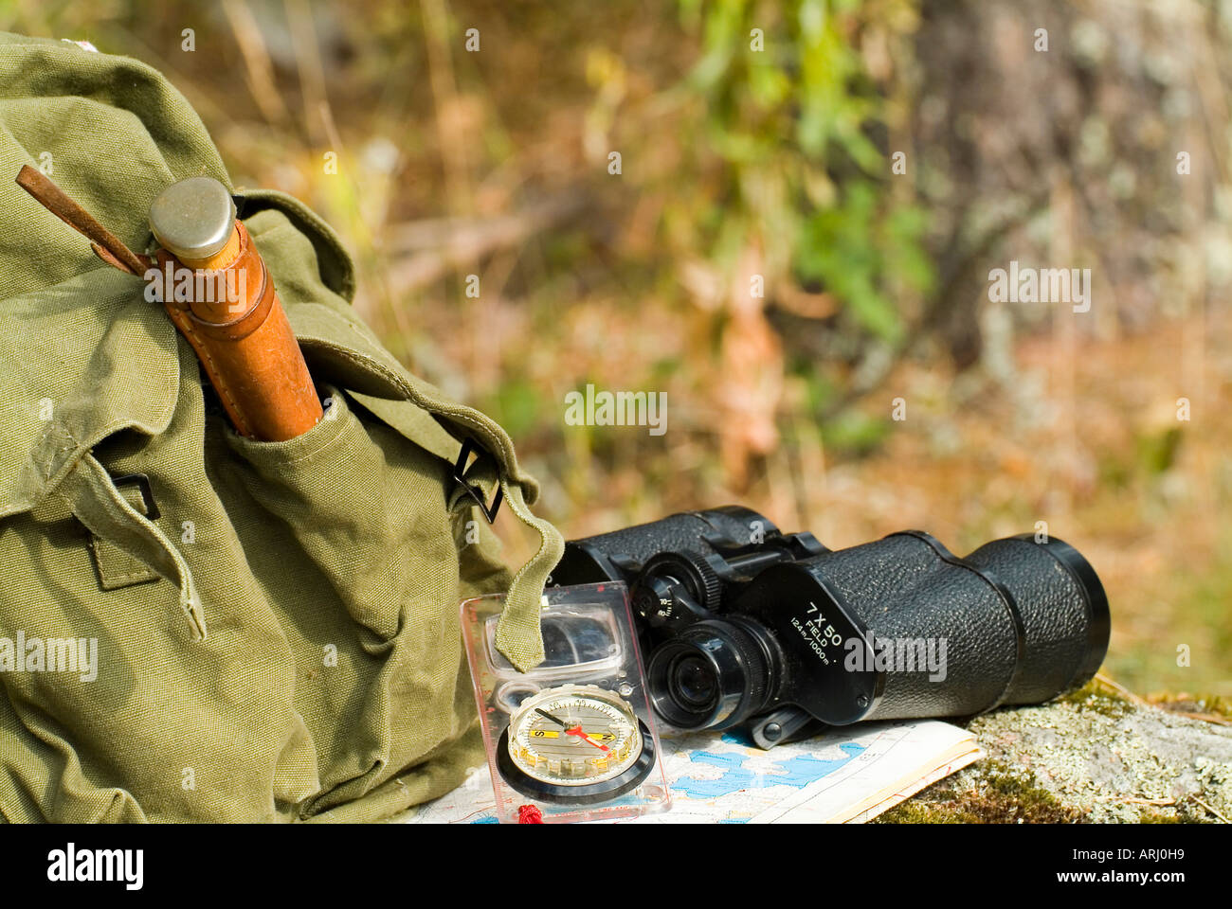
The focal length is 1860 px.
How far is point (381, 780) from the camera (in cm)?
59.7
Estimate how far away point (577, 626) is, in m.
0.64
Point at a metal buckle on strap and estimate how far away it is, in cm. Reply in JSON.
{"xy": [473, 490], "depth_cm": 61.0}
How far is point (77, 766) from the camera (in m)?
0.55
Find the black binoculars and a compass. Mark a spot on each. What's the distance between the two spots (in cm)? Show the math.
Black binoculars: pixel (842, 625), depth ~ 62.3 cm
Compass: pixel (575, 745), depth ~ 59.5 cm
Gap across the image ~ 9.6 cm
Depth gap = 62.3 - 59.5 = 2.8 cm
Total distance = sqrt(gap across the image**2 + depth gap**2) = sqrt(9.6**2 + 2.8**2) = 10.0 cm
